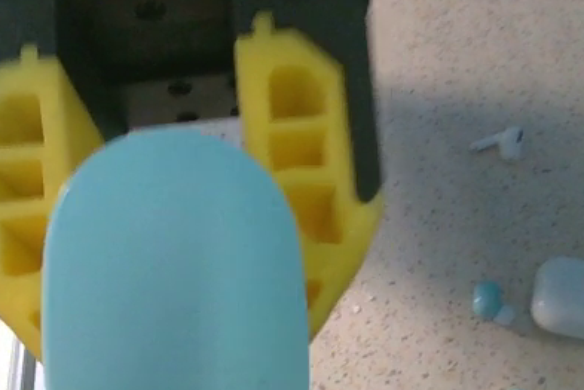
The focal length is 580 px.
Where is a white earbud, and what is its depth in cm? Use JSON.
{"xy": [510, 140], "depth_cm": 37.1}
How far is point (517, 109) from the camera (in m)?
0.395
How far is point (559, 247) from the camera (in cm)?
34.6
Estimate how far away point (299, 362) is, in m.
0.081
